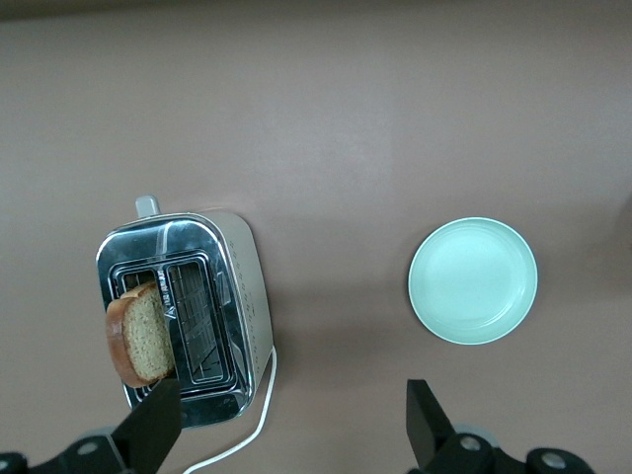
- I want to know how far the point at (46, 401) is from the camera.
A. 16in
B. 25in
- B
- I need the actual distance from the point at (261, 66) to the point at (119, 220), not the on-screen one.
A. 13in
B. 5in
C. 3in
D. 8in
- A
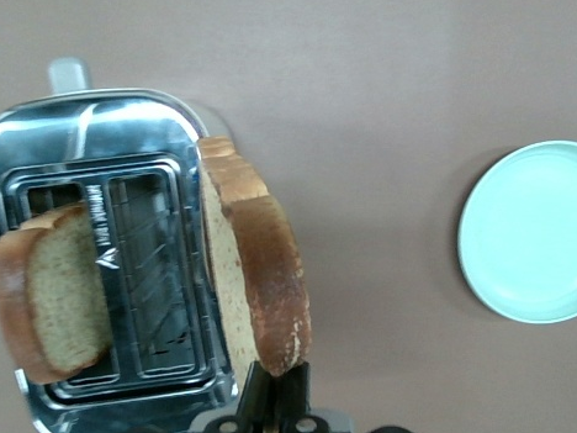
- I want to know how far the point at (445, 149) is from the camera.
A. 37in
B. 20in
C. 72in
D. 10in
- B
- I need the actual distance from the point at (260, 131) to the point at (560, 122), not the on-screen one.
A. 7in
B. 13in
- B
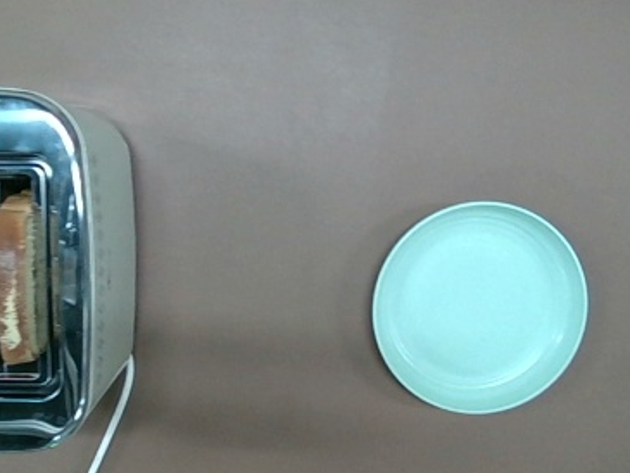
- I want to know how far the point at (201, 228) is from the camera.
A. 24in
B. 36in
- A
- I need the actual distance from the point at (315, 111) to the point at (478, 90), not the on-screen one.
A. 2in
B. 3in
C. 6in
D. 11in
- C
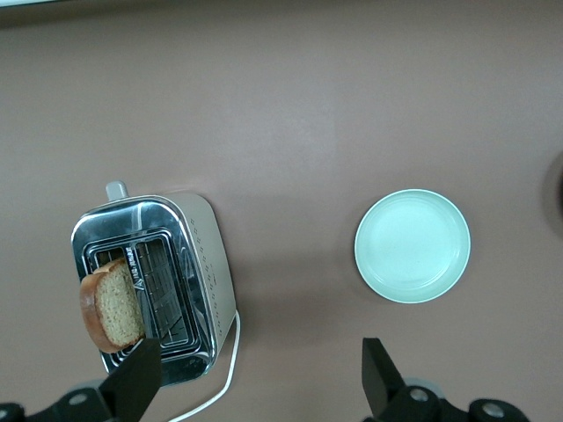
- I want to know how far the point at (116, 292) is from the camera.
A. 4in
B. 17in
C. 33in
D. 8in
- B
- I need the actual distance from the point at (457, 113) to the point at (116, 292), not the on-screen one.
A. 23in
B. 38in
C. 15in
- A
